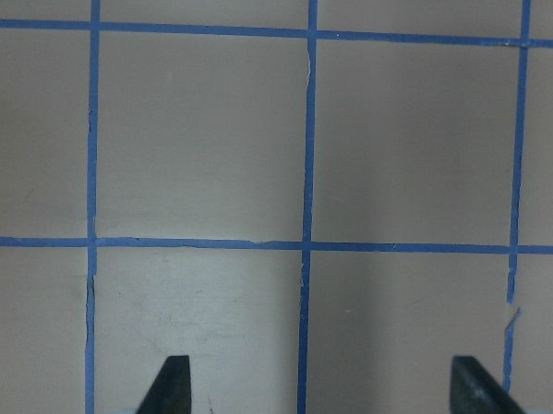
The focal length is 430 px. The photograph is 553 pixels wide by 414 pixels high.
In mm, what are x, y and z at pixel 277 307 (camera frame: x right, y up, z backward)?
(1, -115, -488)

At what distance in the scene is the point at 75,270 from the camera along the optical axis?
1.581ft

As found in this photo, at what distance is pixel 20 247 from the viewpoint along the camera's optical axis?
1.574 ft

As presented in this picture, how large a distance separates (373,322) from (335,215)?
0.431ft

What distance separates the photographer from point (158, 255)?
48.4 centimetres

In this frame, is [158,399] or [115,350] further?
[115,350]

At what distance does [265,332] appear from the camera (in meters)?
0.488

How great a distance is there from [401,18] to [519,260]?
31.0cm

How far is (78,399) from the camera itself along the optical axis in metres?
0.485

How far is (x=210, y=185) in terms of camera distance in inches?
19.04

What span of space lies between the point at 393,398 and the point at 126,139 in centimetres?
42.6

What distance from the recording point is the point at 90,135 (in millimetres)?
479

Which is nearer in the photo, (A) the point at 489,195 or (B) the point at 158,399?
(B) the point at 158,399

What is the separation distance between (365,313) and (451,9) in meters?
0.360

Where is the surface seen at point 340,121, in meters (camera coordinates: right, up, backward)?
(0.072, 0.097, -0.485)

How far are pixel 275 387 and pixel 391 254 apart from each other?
20.4 centimetres

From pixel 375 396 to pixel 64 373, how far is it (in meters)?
0.356

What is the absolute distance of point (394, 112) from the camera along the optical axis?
19.15 inches

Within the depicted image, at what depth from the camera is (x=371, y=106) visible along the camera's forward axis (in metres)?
0.486

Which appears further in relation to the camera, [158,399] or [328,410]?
[328,410]

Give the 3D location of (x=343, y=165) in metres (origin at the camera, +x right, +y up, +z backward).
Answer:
(0.077, 0.047, -0.486)
